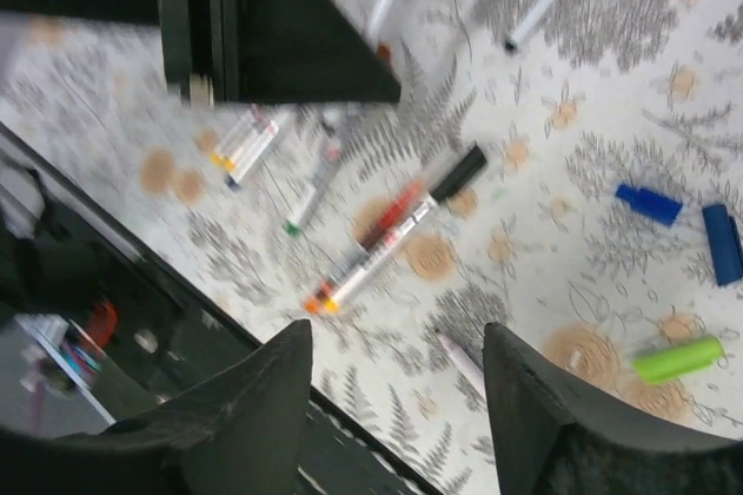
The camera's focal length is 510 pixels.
Q1. How far the fingers are from the white pen at (x=529, y=24)?
A: 5.4 inches B: 9.5 inches
A1. B

Q2. Quick one: fingertip distance to the blue pen cap at (x=720, y=224)?
A: 3.0 inches B: 7.7 inches C: 4.8 inches D: 12.4 inches
A2. B

